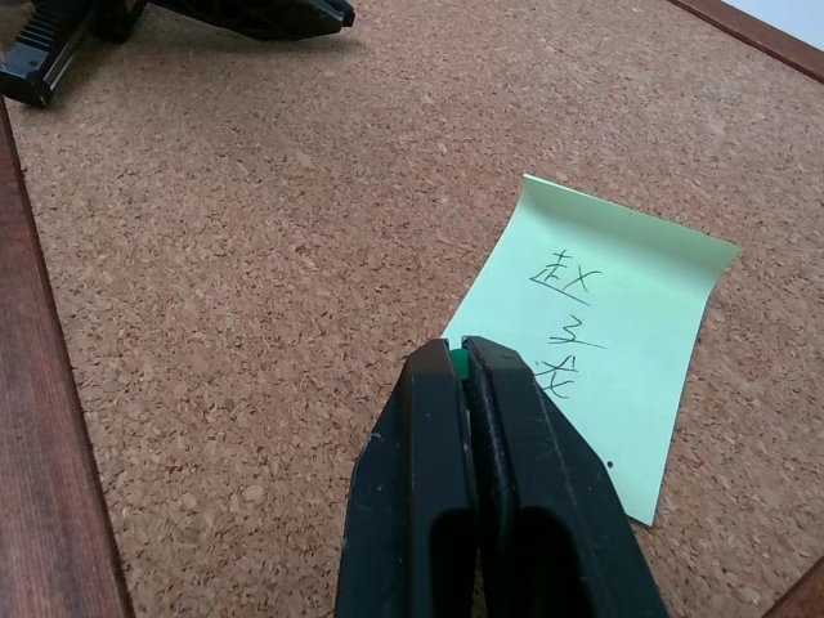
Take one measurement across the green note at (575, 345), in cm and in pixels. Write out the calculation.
Physical span ≈ 5.1 cm
Opposite edges: (460, 307), (682, 381)
Apparent span = sqrt((682 - 460)^2 + (381 - 307)^2) = 234 px
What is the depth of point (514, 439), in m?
0.068
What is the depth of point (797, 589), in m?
0.087
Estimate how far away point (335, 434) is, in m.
0.099
